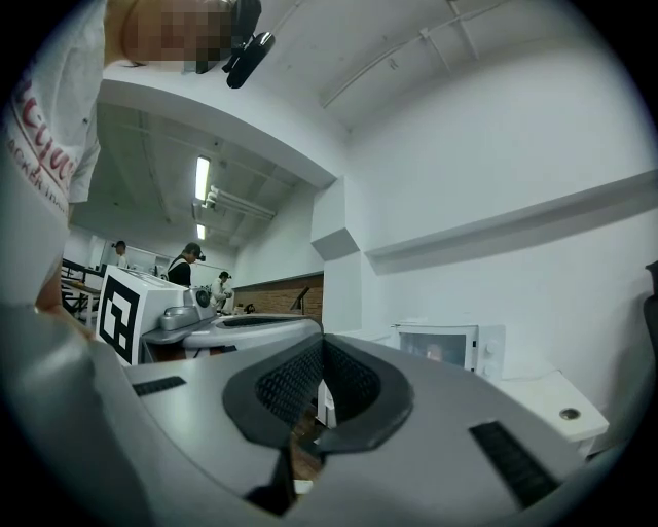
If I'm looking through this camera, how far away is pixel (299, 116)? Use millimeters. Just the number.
1162
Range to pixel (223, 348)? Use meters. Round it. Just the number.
0.09
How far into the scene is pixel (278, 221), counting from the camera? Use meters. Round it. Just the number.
2.83
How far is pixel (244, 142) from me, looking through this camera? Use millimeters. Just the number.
954
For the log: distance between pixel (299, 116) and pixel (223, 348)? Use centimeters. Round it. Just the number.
179
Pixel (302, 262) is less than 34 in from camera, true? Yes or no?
no
